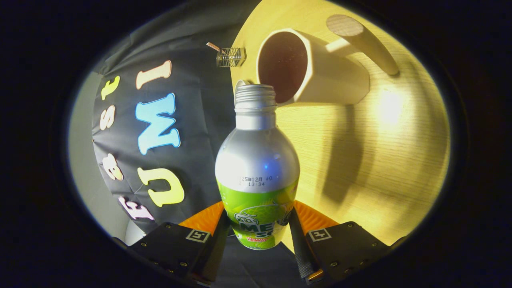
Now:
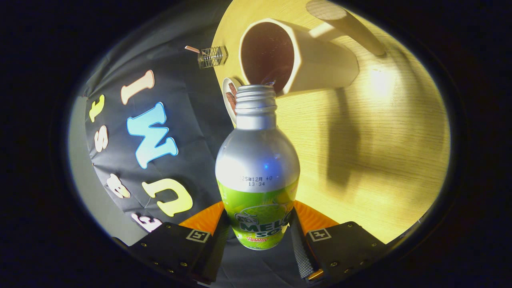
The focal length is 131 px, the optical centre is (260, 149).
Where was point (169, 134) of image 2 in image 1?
[174, 125]
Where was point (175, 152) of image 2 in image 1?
[177, 144]
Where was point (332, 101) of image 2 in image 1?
[338, 117]
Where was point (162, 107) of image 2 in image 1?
[173, 98]
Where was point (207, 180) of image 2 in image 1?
[205, 176]
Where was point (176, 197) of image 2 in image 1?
[168, 188]
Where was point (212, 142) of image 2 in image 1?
[215, 141]
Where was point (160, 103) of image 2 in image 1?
[172, 94]
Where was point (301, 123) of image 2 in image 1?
[305, 135]
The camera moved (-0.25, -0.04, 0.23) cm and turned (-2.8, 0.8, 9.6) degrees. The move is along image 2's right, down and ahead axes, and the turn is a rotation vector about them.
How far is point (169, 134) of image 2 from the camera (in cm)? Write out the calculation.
Same point in image 1: (174, 125)
Lens distortion: too large to triangulate
Estimated depth ≈ 60.8 cm
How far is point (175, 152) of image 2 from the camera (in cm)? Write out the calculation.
Same point in image 1: (177, 144)
Lens distortion: too large to triangulate
Estimated depth ≈ 63.5 cm
